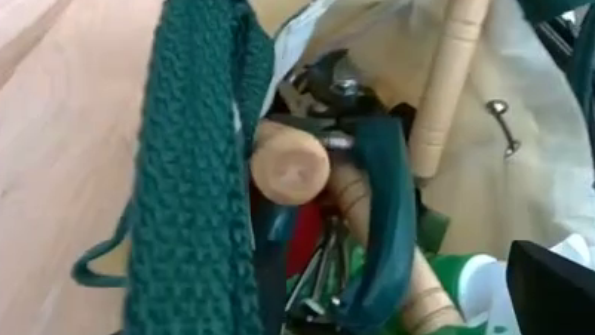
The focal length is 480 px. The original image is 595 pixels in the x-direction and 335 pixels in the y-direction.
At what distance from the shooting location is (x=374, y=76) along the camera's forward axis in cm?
22.9

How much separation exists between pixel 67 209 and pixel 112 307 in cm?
4.4

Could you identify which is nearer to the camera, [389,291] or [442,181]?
[389,291]

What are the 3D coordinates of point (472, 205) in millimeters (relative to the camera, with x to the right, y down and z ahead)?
(83, 18, 220)

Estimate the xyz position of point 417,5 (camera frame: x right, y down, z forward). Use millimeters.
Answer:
(54, -72, 211)

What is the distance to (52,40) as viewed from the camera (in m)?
0.231

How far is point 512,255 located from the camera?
0.100 meters

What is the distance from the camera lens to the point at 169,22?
89 millimetres

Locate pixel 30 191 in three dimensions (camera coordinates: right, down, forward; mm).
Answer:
(-105, 10, 203)

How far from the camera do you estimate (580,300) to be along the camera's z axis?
0.239ft

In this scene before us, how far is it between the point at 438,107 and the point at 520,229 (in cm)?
6.4

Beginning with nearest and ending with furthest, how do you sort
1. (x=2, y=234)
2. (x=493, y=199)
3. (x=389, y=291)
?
(x=389, y=291)
(x=2, y=234)
(x=493, y=199)

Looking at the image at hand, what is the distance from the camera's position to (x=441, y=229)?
0.736 feet

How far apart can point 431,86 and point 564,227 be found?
8.2 centimetres

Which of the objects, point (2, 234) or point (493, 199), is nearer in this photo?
point (2, 234)

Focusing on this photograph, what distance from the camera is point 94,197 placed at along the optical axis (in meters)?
0.216

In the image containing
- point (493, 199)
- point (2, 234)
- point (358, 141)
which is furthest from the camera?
point (493, 199)

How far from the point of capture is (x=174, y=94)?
0.255ft

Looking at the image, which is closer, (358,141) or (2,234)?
(358,141)

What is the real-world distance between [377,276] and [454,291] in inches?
1.16

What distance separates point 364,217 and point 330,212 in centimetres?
1.4

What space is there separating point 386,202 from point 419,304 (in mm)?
34

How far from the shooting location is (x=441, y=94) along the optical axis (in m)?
0.211
